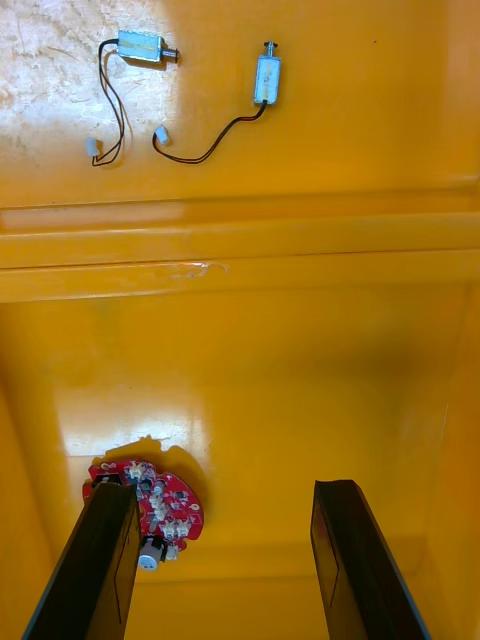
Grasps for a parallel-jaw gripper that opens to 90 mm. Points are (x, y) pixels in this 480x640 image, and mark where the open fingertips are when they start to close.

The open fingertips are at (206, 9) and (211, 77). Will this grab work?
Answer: No

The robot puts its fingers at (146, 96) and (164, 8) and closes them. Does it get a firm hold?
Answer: Yes

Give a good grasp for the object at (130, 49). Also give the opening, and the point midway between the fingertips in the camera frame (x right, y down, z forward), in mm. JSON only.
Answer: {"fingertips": [[148, 90], [152, 12]], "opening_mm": 34, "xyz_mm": [-39, -127, 192]}

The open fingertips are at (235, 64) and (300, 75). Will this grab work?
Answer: Yes

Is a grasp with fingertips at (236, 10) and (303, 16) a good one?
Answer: No

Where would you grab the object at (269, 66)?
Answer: [[234, 73], [298, 76]]

